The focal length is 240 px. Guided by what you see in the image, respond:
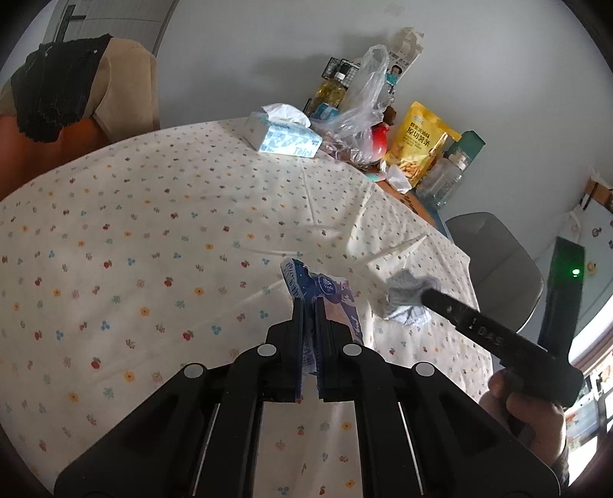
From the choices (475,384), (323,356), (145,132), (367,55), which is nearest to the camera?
(323,356)

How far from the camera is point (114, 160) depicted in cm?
21.2

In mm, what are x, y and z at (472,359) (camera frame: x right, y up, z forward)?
(250, -172, 257)

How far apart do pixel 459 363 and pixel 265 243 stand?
0.972 feet

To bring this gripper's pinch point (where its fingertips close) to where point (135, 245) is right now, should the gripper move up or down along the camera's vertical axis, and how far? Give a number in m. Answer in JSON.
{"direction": "up", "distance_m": 0.035}

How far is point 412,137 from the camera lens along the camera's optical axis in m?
0.664

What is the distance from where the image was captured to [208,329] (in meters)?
0.152

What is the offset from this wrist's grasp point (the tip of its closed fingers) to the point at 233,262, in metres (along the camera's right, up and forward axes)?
(-0.066, 0.019, 0.075)

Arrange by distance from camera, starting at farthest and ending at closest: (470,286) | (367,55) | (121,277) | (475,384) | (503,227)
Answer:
(503,227) > (367,55) > (470,286) > (475,384) > (121,277)

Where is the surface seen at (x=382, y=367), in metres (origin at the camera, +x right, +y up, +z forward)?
(0.024, -0.038, 0.063)

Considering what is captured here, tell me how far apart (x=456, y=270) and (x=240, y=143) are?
53.1 centimetres

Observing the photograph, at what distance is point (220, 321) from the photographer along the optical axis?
0.161m

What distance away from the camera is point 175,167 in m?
0.264

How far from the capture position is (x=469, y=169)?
81.6 centimetres

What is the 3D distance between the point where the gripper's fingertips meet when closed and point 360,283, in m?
0.143

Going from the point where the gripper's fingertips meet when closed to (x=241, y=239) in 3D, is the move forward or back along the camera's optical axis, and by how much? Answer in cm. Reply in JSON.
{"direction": "forward", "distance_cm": 9.9}

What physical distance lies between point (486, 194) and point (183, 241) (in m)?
1.151

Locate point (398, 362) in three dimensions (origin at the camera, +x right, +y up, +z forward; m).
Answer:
(0.093, -0.118, 0.204)

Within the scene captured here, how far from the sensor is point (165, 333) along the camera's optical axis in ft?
0.434

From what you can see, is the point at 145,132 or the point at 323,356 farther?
the point at 145,132

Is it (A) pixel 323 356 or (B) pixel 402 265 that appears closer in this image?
(A) pixel 323 356

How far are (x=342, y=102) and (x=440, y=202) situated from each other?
0.497 metres

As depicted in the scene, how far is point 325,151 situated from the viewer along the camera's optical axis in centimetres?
55.3

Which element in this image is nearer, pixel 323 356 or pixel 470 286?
pixel 323 356

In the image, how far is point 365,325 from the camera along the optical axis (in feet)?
0.699

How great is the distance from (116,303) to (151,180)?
16.4cm

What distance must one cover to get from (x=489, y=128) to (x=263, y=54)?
109.2 centimetres
